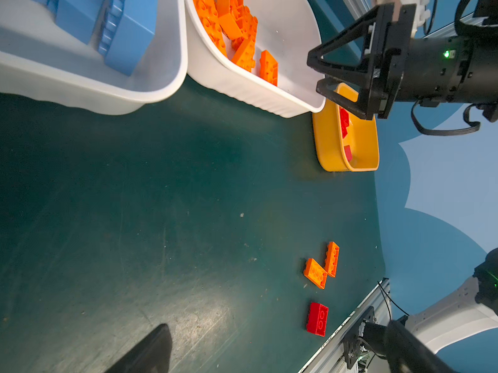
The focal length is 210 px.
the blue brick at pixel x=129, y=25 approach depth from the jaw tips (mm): 120
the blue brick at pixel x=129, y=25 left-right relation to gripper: left
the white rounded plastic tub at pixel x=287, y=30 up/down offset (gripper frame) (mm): up: 168
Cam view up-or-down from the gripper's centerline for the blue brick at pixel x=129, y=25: up
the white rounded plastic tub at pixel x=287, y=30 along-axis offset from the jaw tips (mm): 380
